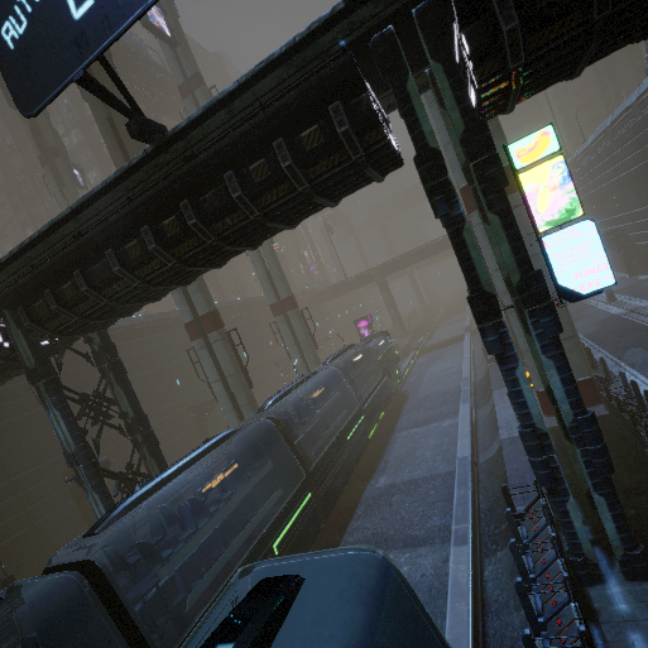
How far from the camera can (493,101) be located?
8.70 metres

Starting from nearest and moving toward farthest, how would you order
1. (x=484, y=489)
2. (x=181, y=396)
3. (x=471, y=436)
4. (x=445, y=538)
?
1. (x=445, y=538)
2. (x=484, y=489)
3. (x=471, y=436)
4. (x=181, y=396)

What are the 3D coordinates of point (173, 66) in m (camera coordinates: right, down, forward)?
(-11.47, -19.50, 32.18)

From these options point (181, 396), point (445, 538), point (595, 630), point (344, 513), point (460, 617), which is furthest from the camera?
point (181, 396)

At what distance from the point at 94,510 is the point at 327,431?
32.1 feet

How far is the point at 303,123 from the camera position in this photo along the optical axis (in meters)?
8.67

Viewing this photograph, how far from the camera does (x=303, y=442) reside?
2113 centimetres

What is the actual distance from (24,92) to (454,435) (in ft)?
70.5

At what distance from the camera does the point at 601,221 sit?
4331 centimetres

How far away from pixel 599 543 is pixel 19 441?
28073mm

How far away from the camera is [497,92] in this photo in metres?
8.30

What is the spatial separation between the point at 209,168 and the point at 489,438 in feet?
55.0

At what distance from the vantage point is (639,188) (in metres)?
32.6

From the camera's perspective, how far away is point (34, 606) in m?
8.13

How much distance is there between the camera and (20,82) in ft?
25.4

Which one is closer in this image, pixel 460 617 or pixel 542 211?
pixel 542 211

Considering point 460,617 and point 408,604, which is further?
point 460,617

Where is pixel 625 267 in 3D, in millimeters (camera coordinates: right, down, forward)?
(28569, -5251, 38894)

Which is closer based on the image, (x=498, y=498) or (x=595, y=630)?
(x=595, y=630)

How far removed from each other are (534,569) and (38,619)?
10.9 metres

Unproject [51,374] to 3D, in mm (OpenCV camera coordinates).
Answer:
(-8776, 1657, 12862)

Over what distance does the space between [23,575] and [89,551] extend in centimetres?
333

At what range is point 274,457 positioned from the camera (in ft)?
50.6
